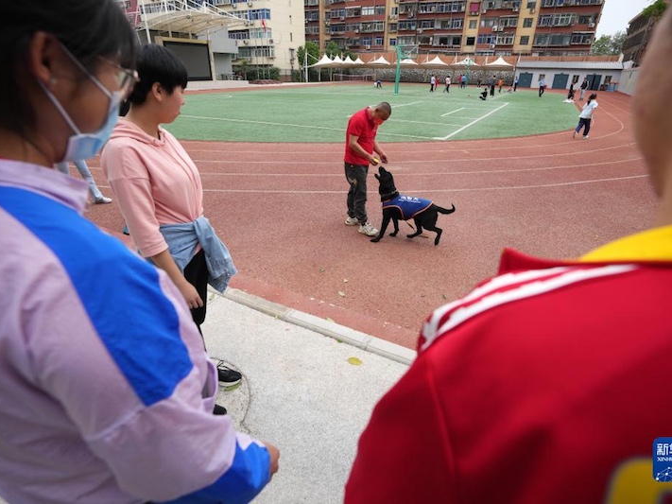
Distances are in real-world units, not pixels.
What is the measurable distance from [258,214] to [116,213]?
2.18 meters

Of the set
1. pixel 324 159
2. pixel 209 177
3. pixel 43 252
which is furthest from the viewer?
pixel 324 159

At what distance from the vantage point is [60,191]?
2.51 ft

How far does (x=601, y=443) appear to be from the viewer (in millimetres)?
388

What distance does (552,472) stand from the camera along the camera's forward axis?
1.33ft

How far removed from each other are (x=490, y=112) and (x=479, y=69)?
1497 inches

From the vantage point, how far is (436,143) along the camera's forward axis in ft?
40.4

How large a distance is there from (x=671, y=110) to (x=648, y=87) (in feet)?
0.18

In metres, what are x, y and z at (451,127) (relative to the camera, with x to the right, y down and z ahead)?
(4.58, -4.95, 15.72)

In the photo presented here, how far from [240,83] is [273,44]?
14189 mm

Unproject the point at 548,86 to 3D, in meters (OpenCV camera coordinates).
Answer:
(29.17, -22.67, 54.18)

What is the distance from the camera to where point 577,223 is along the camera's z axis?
6192 millimetres

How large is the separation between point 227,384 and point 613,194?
8269 mm

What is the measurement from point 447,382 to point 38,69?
84cm

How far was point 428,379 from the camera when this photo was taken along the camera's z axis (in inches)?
19.8

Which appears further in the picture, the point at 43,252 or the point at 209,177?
the point at 209,177

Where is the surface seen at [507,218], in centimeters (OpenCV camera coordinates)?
(272, -52, 628)

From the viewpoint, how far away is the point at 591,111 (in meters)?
12.9

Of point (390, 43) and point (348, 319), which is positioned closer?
point (348, 319)

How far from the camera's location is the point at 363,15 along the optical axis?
220ft

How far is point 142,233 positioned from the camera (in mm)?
1912

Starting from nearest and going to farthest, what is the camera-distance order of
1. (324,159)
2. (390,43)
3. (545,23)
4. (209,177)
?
1. (209,177)
2. (324,159)
3. (545,23)
4. (390,43)

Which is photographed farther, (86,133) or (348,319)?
(348,319)
